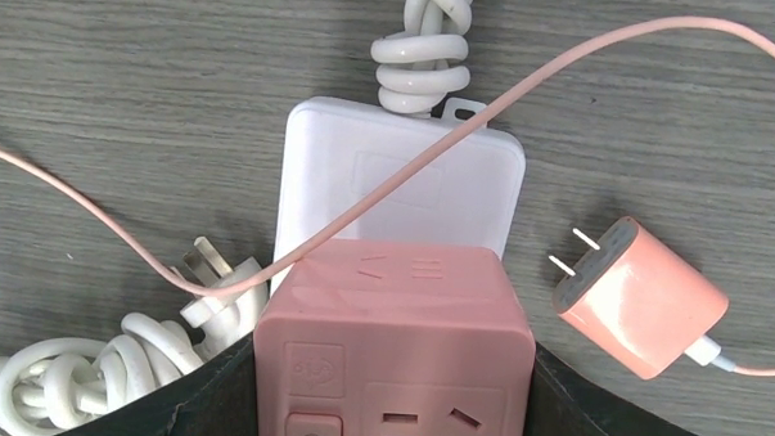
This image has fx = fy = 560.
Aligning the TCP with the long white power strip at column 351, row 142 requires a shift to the left.
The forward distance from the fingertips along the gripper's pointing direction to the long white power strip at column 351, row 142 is 65 mm.
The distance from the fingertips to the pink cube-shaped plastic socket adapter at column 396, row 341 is 38 mm.
